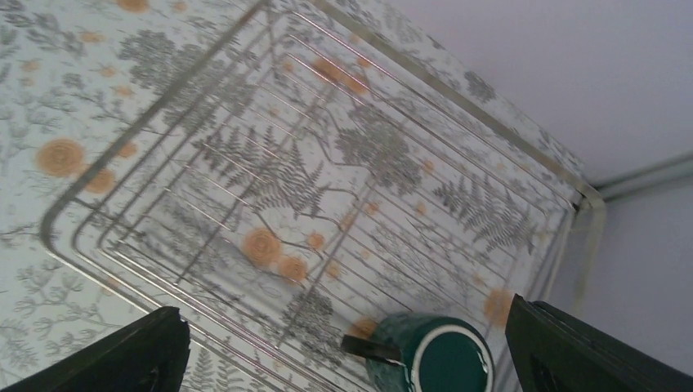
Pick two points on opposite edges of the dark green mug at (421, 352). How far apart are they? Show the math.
Actual span ≈ 11.6 cm
Edges: (348, 352), (489, 352)
Span in pixels = 489 - 348 = 141 px
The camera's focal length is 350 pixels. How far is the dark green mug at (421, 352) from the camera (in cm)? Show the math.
Depth = focal length * actual span / span in pixels = 350 * 11.6 / 141 = 28.8 cm
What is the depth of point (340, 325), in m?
0.368
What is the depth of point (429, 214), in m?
0.431
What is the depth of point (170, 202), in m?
0.357
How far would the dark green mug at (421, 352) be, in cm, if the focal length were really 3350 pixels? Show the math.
Depth = focal length * actual span / span in pixels = 3350 * 11.6 / 141 = 275.6 cm
